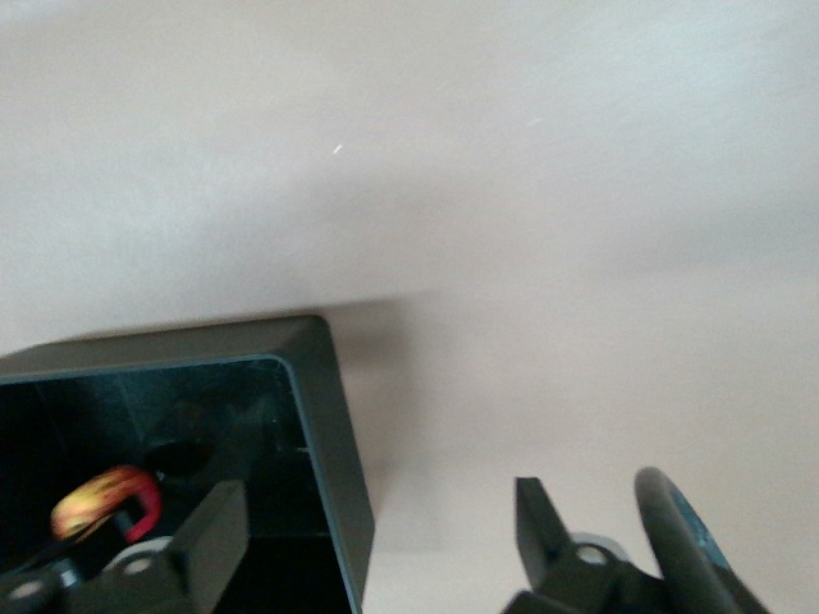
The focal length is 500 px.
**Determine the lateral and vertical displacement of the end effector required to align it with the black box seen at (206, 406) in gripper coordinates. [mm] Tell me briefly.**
The gripper should go 166 mm left and 55 mm down.

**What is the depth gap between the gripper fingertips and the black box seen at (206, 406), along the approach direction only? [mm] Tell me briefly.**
261 mm more.

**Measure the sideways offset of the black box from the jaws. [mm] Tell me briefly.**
It comes to 166 mm left.

